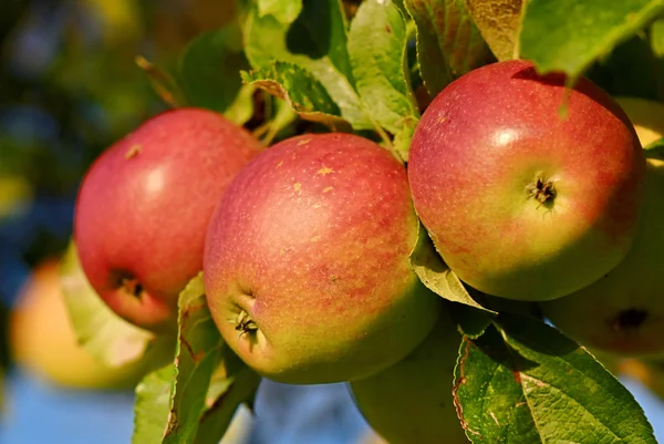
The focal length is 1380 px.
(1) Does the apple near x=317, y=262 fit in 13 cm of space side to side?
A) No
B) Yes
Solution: B)
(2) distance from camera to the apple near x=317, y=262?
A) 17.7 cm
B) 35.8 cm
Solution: B)
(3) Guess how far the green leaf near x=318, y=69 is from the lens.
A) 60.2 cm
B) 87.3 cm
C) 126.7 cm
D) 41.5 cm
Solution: D)
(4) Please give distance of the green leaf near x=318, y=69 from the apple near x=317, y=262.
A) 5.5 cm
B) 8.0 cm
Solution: B)
